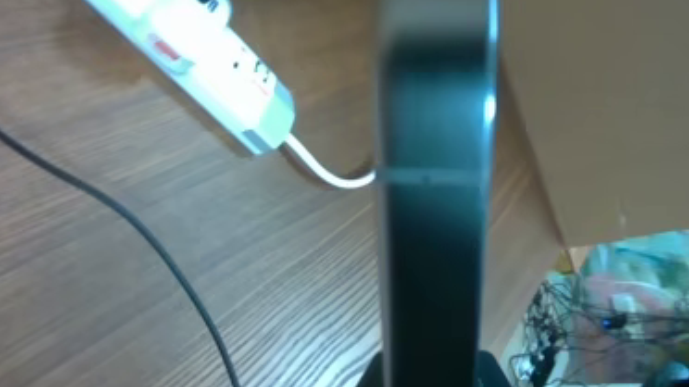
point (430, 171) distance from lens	2 inches.
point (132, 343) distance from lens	17 inches.
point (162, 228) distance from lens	18 inches.
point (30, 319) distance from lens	15 inches.
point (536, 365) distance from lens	94 inches.
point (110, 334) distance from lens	17 inches.
